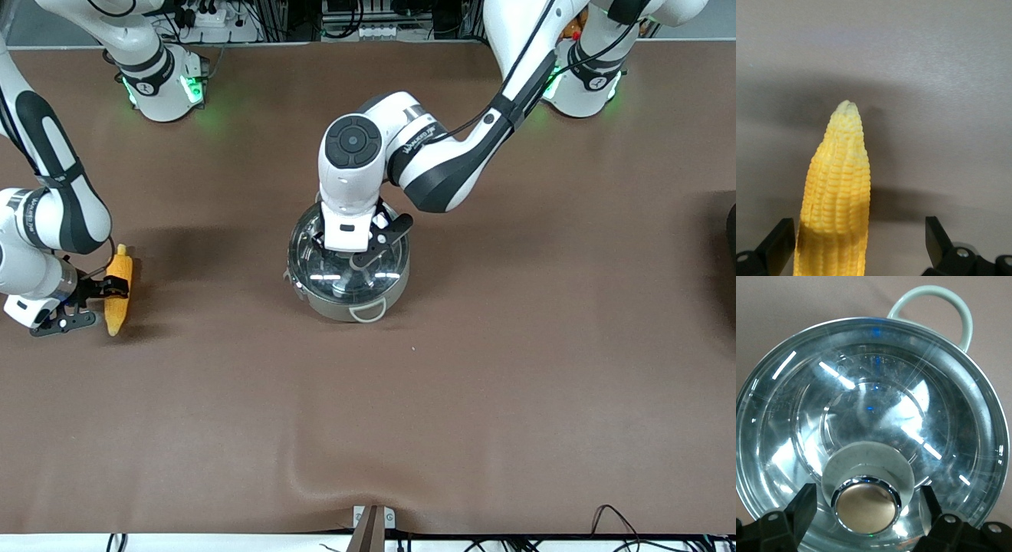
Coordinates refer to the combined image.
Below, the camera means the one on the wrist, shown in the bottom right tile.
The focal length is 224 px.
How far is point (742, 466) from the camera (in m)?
0.19
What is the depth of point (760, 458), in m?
0.20
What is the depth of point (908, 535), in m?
0.22
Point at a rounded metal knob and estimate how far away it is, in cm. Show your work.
Location: (867, 508)
Endpoints: (840, 520), (891, 495)
Apparent size = √((891 − 840)² + (520 − 495)²) = 57 px
Physical size ≈ 3.5 cm
Depth = focal length × physical size ÷ apparent size = 224 × 3.5 ÷ 57 = 13.8 cm
